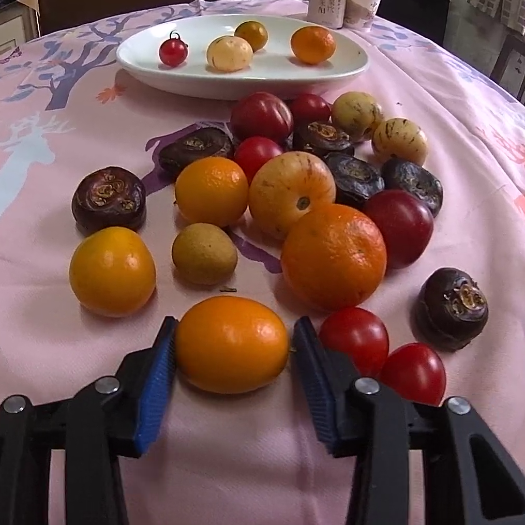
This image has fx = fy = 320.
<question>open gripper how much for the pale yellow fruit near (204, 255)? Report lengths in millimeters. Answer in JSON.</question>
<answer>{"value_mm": 28}</answer>
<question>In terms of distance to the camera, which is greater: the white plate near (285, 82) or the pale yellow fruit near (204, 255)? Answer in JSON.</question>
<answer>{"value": "white plate"}</answer>
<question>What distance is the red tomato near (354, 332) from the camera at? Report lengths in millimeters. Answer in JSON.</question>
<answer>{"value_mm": 106}</answer>
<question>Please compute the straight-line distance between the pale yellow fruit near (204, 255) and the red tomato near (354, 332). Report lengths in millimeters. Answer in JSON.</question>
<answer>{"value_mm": 67}</answer>
